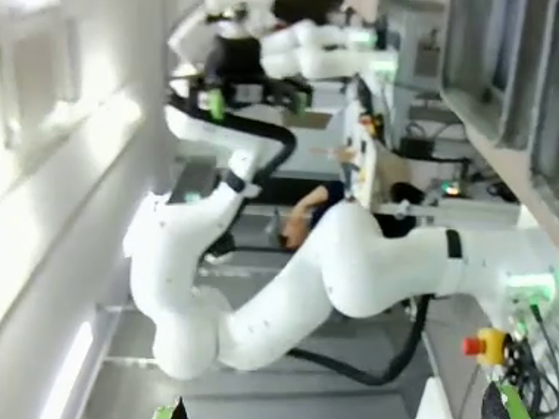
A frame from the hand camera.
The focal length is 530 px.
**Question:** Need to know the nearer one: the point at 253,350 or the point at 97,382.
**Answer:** the point at 253,350

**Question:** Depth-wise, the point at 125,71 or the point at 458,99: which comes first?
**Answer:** the point at 458,99

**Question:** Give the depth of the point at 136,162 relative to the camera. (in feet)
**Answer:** 14.7 ft

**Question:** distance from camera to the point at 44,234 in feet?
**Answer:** 9.2 ft

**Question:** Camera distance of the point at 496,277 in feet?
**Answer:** 2.7 ft

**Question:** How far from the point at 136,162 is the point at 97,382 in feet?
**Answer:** 6.4 ft

